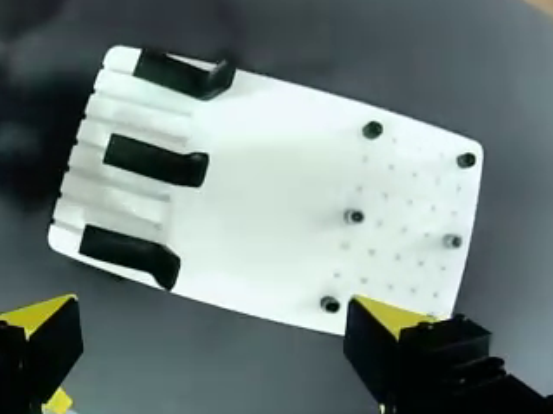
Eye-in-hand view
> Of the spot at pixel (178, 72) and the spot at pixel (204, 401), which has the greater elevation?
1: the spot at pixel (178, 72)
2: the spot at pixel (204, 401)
1
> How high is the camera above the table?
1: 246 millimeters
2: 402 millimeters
1
